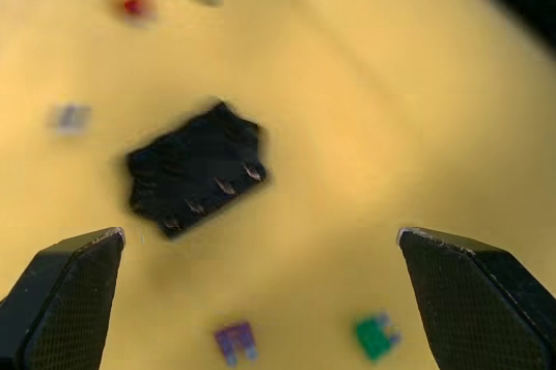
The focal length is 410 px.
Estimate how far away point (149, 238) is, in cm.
21.0
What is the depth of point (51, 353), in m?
0.063
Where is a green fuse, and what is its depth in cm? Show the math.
Location: (377, 337)
Edge pixels: (367, 318), (386, 351)
Size in the image = √((386 - 367)² + (351 - 318)²) = 38 px
Actual size ≈ 1.6 cm
Depth = focal length × actual size / size in the image = 410 × 1.6 / 38 = 17.3 cm
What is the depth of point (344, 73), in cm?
21.6
